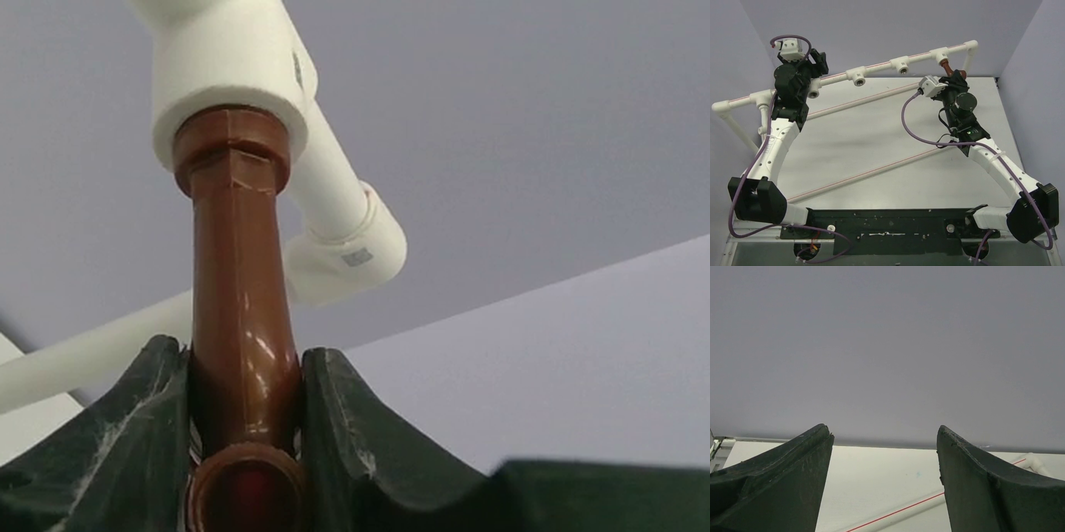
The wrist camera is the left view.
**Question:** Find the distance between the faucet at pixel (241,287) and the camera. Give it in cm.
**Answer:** 12.7

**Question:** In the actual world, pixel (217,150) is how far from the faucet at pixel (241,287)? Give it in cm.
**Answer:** 3.5

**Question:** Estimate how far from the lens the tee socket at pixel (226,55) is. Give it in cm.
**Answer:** 14.6

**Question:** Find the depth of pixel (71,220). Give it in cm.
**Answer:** 52.8

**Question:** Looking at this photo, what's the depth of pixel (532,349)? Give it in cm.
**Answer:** 61.5

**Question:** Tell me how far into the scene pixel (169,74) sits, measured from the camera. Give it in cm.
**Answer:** 14.7

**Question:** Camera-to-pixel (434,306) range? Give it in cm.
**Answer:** 65.4

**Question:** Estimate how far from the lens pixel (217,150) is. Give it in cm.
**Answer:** 14.4

